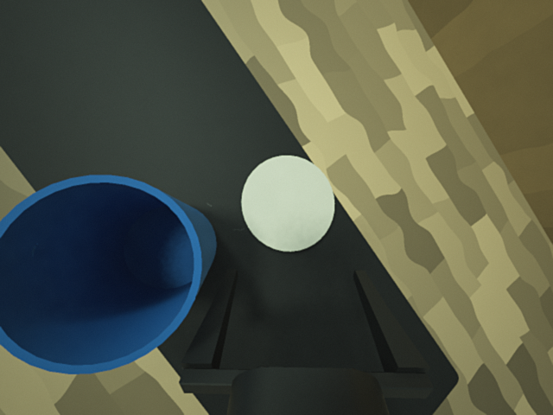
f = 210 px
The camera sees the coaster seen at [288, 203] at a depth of 8 inches.
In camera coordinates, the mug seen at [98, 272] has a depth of 5 inches.
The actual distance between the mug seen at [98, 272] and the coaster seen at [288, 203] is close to 6 inches.
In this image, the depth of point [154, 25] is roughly 8 inches.
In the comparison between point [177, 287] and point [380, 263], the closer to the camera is point [177, 287].
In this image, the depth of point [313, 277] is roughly 8 inches.
